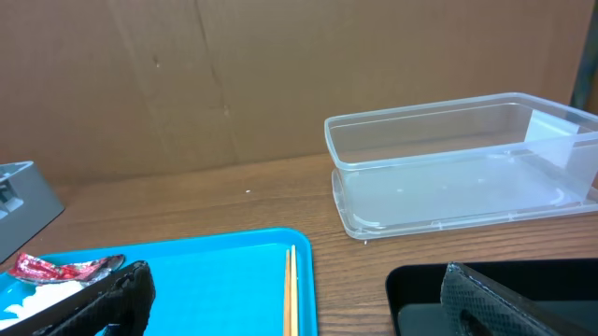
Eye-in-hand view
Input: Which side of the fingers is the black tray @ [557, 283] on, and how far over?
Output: 22.2 centimetres to the right
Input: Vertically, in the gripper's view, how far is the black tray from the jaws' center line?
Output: 12.6 centimetres down
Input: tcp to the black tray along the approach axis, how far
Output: 12.2 centimetres
